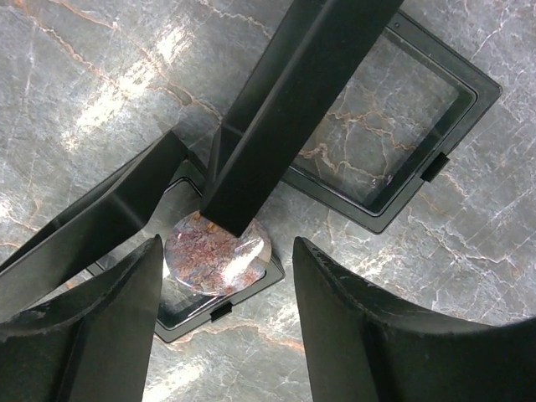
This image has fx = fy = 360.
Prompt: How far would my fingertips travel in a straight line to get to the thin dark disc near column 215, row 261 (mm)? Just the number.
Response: 8

